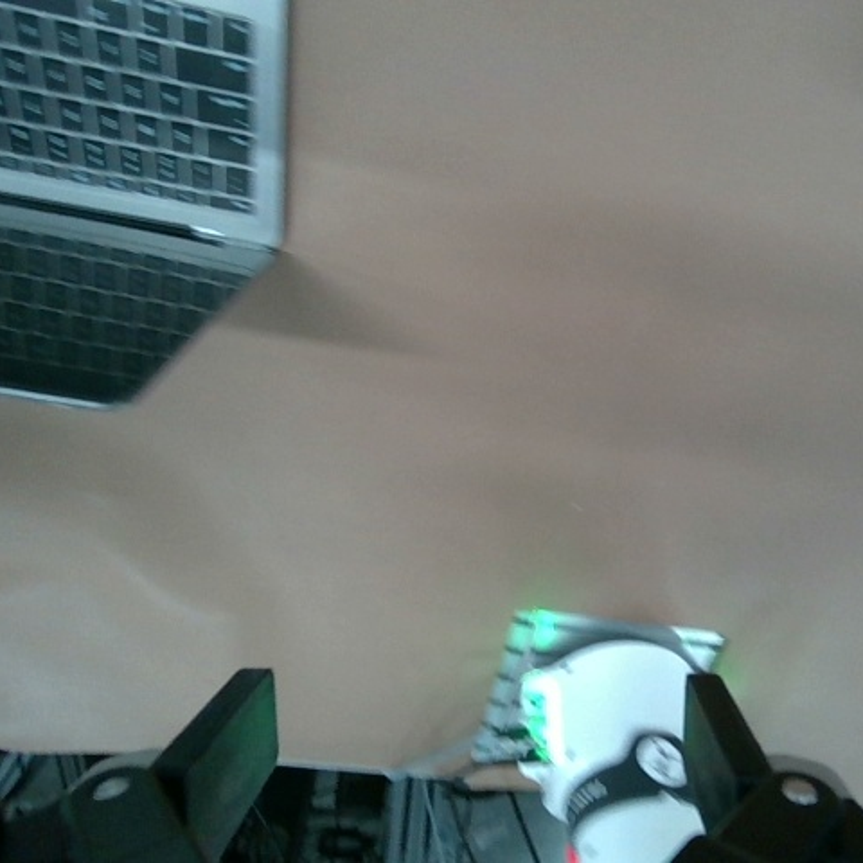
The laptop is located 0.377 metres from the end effector's fingertips.
